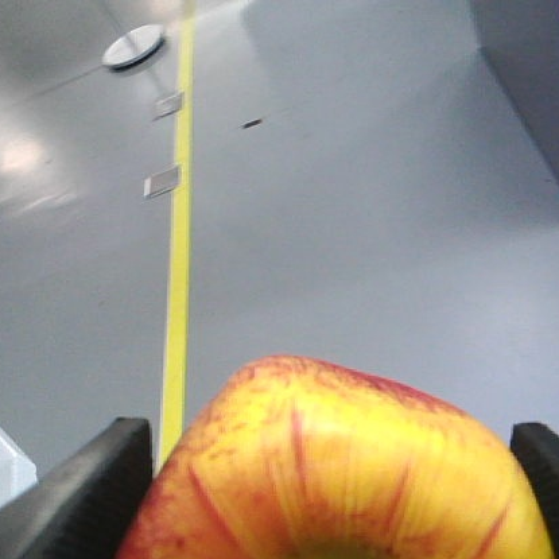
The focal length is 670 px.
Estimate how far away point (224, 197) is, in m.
2.002
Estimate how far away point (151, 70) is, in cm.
273.4
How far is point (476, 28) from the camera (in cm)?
205.3
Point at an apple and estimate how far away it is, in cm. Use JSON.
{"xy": [330, 505], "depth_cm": 9.0}
